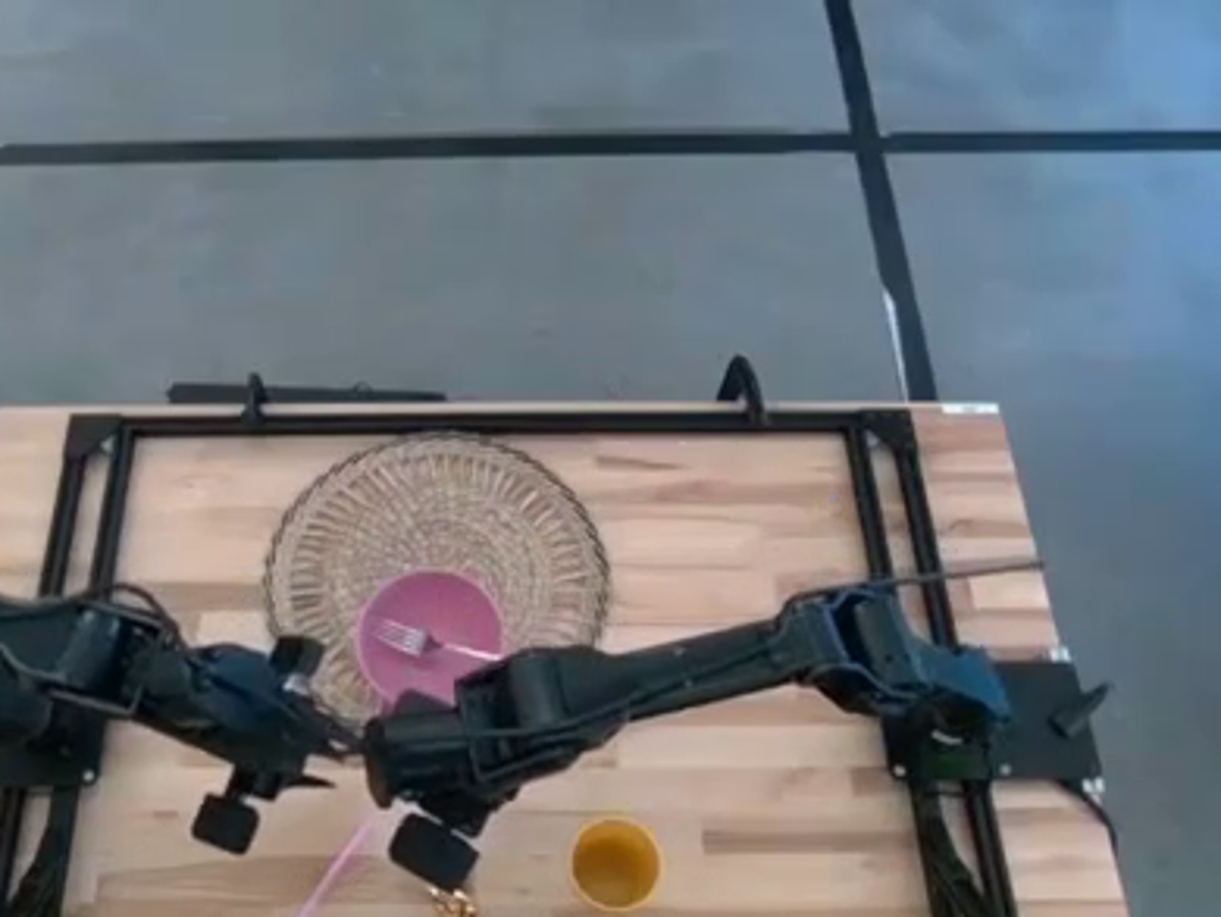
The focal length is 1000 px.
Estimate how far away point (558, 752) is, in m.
0.642
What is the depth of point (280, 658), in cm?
79.4
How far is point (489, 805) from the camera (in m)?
0.787
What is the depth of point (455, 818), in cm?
78.5
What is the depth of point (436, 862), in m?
0.761
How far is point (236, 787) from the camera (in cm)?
77.7
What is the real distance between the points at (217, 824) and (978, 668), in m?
0.669
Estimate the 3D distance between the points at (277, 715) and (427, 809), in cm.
15.5
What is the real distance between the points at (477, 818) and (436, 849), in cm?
4.8
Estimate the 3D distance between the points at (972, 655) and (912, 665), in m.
0.246
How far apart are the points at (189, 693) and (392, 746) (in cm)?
14.5
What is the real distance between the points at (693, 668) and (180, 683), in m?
0.345
